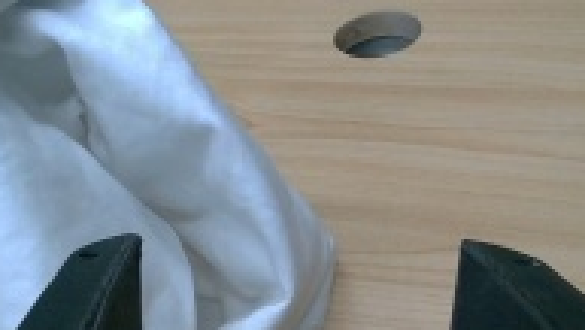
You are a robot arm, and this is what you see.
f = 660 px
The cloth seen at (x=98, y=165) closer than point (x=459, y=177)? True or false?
True
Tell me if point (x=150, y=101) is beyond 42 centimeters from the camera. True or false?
False
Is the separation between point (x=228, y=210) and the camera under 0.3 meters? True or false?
True
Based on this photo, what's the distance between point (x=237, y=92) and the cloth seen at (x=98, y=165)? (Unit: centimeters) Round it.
Approximately 20 centimeters
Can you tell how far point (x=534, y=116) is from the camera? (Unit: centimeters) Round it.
Approximately 32 centimeters
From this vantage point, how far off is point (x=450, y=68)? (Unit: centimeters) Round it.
Approximately 36 centimeters
